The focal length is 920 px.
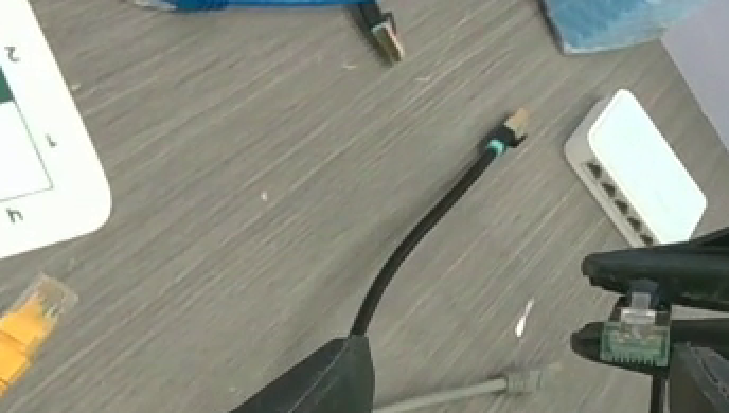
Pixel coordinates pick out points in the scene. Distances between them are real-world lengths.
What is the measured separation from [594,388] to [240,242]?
231 mm

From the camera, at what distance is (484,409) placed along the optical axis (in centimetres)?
47.5

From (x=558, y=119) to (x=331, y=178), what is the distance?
187mm

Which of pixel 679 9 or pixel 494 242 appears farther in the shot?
pixel 679 9

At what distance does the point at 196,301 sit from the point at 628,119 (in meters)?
0.321

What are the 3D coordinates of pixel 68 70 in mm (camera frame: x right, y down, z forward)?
(-119, -56, 410)

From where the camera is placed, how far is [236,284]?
42.0 cm

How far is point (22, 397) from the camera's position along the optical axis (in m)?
0.358

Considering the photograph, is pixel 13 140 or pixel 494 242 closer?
pixel 13 140

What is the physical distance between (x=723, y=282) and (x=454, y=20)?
0.399 metres

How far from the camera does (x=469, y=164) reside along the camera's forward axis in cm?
52.4

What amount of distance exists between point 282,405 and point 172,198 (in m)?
0.314

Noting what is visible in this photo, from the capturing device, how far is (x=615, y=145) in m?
0.577

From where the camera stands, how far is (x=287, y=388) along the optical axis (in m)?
0.120

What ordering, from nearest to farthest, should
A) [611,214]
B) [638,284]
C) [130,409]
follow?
[638,284], [130,409], [611,214]

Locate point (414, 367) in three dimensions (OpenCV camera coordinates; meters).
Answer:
(0.026, 0.081, 0.458)

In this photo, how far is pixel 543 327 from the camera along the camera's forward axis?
51.7 cm

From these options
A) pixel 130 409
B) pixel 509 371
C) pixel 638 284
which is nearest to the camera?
pixel 638 284

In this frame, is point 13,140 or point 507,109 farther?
point 507,109

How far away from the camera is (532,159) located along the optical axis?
55.7cm

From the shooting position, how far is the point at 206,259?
1.366ft

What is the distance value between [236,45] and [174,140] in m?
0.063

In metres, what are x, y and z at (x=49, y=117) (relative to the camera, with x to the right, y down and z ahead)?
(-0.123, -0.035, 0.398)
